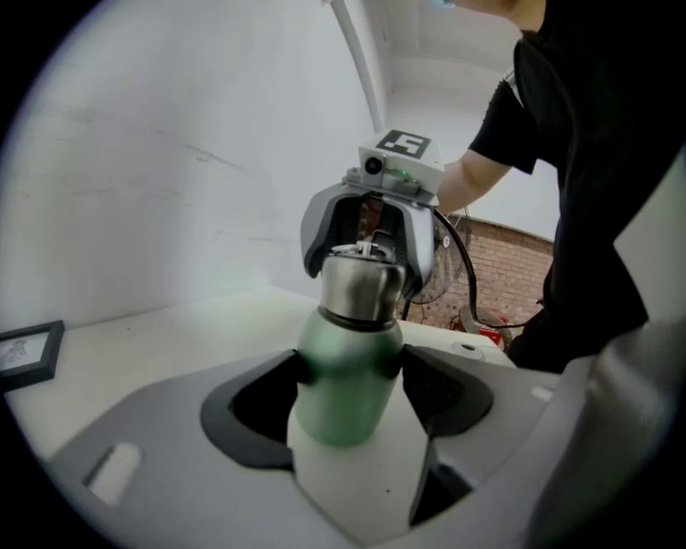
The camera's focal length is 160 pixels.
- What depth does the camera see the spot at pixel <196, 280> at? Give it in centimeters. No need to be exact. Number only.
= 24
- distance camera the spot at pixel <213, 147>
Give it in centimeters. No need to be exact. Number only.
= 20
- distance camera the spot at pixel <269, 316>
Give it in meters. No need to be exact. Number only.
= 0.28
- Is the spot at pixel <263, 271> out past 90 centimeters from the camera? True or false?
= false
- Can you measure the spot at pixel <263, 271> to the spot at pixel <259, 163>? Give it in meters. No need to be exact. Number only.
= 0.28
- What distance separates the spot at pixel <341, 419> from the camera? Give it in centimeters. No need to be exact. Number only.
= 9
